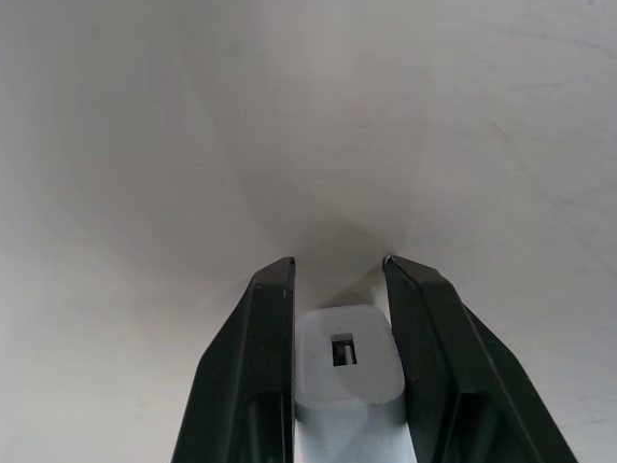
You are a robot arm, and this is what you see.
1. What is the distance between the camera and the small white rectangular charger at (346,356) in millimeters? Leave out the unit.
85
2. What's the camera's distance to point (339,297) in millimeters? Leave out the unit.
115
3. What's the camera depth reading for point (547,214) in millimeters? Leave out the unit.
103
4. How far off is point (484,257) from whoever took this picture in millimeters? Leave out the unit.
108
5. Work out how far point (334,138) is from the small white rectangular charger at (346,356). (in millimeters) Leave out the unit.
49
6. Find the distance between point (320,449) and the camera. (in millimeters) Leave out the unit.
79
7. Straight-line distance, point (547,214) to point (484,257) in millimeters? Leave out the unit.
18
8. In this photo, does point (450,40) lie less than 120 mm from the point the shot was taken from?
yep
